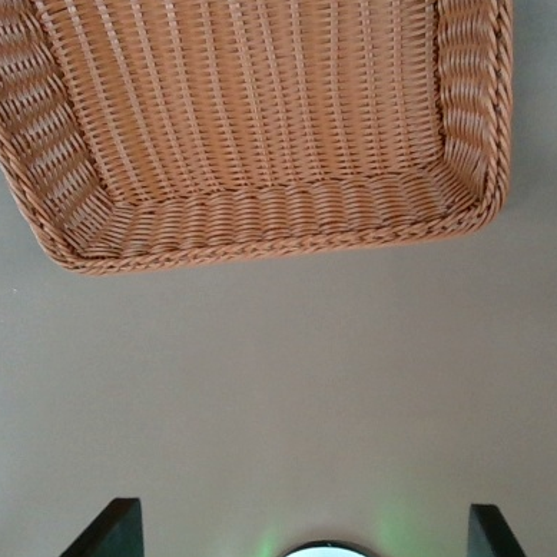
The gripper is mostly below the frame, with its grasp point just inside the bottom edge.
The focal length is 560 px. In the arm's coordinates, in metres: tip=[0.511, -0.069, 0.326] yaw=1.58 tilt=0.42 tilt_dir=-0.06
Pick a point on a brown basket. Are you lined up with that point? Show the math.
Brown basket: at (175, 118)
Spot straight below the gripper: (336, 222)
Gap right in the image ≈ -0.121 m
Gap up in the image ≈ 0.070 m
Image right, in the arm's axes = (cos(yaw), sin(yaw)) = (cos(1.58), sin(1.58)) = (-0.009, 1.000)
Image up, in the arm's axes = (-sin(yaw), cos(yaw)) = (-1.000, -0.009)
Move = gap right × image right + gap up × image up = -0.121 × (-0.009, 1.000) + 0.070 × (-1.000, -0.009) = (-0.069, -0.122) m
New position = tip + move = (0.511, -0.069) + (-0.069, -0.122) = (0.442, -0.191) m
Distance to move = √((-0.069)² + (-0.122)²) = 0.140 m
Lined up (within 0.02 m)? 0.140 ≥ 0.02, so no
